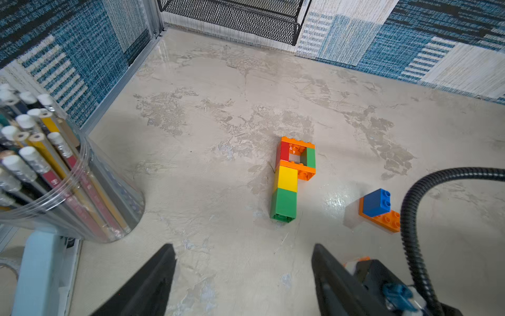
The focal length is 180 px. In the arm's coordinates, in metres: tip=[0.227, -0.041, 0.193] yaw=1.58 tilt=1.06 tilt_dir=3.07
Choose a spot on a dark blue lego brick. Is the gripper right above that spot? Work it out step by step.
Dark blue lego brick: at (376, 201)
Going straight down, the gripper lands at: (225, 268)
Gap right in the picture: about 0.233 m
Gap up in the picture: about 0.086 m
Picture right, in the arm's axes = (cos(yaw), sin(yaw)) = (cos(1.58), sin(1.58)) = (-0.009, 1.000)
Picture up, in the arm's axes = (-sin(yaw), cos(yaw)) = (-1.000, -0.009)
Move = gap right * picture right + gap up * picture up = 0.233 * (-0.009, 1.000) + 0.086 * (-1.000, -0.009) = (-0.088, 0.232) m
New position = tip + move = (0.227, -0.041) + (-0.088, 0.232) = (0.139, 0.191) m
Length of the move = sqrt((-0.088)^2 + 0.232^2) = 0.248 m
Lined up (within 0.02 m)? 0.248 >= 0.02, so no
